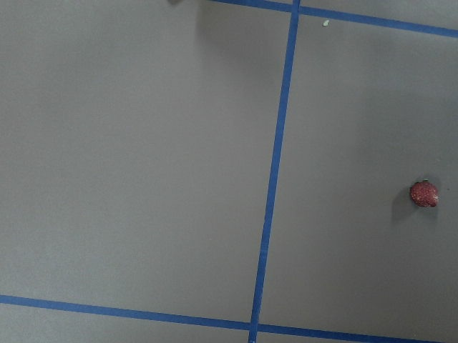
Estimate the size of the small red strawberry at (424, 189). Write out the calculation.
True size ~ 3.2 cm
Edges: (424, 180), (424, 206)
Size in the image = 206 - 180 = 26 px
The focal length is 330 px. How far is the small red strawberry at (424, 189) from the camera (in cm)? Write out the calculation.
Distance = focal length * true size / size in the image = 330 * 3.2 / 26 = 40.6 cm
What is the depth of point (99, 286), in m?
0.406
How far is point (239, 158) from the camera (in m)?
0.408
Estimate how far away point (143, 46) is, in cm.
39.9
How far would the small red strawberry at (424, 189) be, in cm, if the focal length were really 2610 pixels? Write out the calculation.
Distance = focal length * true size / size in the image = 2610 * 3.2 / 26 = 321.2 cm
